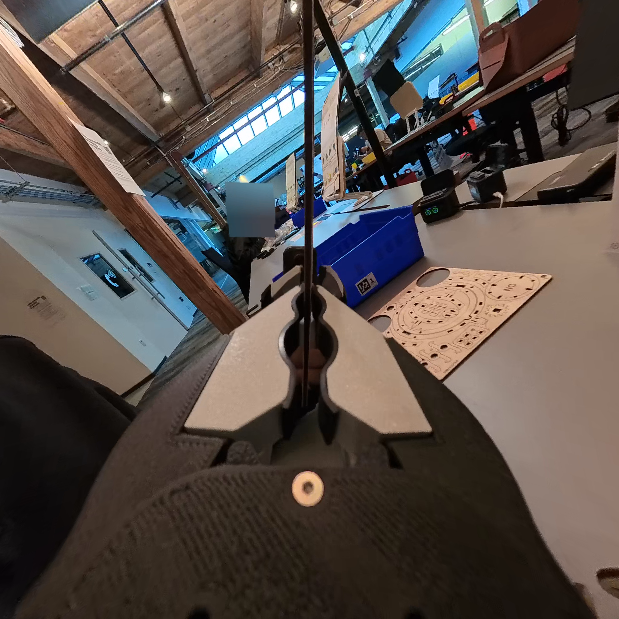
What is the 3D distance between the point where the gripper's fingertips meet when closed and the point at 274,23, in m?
6.664

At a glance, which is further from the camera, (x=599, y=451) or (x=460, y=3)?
(x=460, y=3)

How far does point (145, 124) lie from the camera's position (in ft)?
14.162

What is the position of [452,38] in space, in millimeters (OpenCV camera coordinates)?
(2708, -5132, 4918)

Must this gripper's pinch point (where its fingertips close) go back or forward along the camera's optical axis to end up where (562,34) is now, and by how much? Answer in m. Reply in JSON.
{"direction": "forward", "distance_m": 1.353}

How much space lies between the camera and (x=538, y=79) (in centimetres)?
149.8

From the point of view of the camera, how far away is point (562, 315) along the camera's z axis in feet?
0.832

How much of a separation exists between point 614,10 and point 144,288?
18.942 feet

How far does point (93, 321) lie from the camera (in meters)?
3.473

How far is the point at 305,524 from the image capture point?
1.78 inches

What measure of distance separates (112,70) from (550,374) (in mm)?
5260

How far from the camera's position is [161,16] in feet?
10.278

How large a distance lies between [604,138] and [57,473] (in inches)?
128.08

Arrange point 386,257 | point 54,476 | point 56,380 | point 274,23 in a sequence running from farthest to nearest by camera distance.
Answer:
point 274,23 > point 386,257 > point 56,380 > point 54,476

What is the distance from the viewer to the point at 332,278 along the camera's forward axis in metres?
0.200

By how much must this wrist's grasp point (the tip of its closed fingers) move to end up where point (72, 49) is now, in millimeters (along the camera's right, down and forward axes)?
(-2562, -2791, 2650)

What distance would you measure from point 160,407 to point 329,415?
1.78 inches

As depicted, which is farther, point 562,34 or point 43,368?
point 562,34

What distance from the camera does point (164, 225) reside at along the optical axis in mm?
1760

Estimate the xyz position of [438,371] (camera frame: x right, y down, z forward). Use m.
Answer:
(0.138, 0.067, 0.278)

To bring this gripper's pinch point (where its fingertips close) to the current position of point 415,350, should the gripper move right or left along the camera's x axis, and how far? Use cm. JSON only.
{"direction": "right", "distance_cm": 13.1}

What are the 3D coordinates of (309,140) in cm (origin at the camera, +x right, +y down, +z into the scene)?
(0.0, -6.7, 10.3)

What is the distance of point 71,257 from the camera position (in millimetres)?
3779

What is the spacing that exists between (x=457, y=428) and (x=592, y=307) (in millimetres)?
291

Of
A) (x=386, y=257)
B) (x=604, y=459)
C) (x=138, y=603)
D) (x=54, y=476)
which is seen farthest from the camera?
(x=386, y=257)

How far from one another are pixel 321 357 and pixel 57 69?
4457 millimetres

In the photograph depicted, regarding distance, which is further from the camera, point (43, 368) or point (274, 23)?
point (274, 23)
